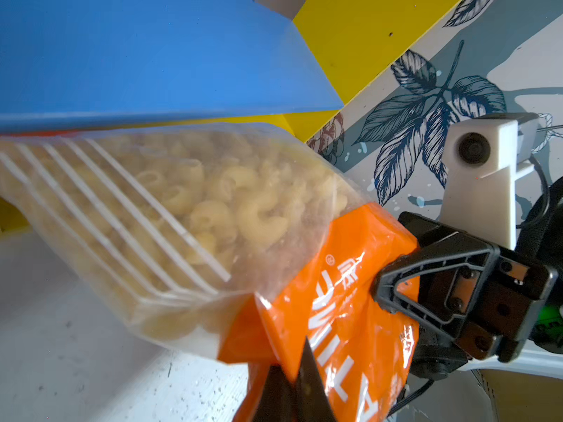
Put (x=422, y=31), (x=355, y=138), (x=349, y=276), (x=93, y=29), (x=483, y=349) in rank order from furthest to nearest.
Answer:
(x=355, y=138)
(x=422, y=31)
(x=93, y=29)
(x=483, y=349)
(x=349, y=276)

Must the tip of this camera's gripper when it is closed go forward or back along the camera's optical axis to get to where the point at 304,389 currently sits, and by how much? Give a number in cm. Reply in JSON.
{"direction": "back", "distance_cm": 2.9}

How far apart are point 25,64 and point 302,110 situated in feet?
0.95

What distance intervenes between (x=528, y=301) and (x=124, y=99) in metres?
0.28

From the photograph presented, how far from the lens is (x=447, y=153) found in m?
0.17

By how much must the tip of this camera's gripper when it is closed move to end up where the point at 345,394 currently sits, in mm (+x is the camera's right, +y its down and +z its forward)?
(26, 29, 14)

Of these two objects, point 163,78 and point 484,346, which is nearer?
point 484,346

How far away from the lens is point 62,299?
0.21 meters

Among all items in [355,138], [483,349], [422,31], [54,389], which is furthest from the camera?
[355,138]

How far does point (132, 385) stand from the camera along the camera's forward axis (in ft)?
0.72

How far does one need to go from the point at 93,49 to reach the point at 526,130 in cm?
28.2

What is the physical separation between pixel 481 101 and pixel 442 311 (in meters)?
0.49

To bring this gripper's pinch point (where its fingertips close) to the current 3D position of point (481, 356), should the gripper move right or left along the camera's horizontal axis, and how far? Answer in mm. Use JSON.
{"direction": "right", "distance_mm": 124}

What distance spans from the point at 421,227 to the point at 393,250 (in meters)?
0.05

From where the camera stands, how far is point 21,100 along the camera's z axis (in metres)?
0.12

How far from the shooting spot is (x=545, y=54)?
1.262 feet

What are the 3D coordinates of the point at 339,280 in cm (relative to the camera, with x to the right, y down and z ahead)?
(3.0, 3.3, 12.0)

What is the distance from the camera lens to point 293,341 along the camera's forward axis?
0.09 metres

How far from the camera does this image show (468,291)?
15.2cm

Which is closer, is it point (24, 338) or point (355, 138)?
point (24, 338)

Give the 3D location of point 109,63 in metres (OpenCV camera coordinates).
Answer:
(-0.118, -0.095, 0.166)

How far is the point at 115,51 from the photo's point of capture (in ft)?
0.56

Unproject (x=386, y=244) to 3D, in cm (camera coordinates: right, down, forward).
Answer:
(6.4, 1.9, 14.2)

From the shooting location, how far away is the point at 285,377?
0.234ft

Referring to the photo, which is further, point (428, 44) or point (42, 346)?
point (428, 44)

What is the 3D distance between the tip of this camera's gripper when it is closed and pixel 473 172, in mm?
159

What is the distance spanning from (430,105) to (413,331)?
1.668 feet
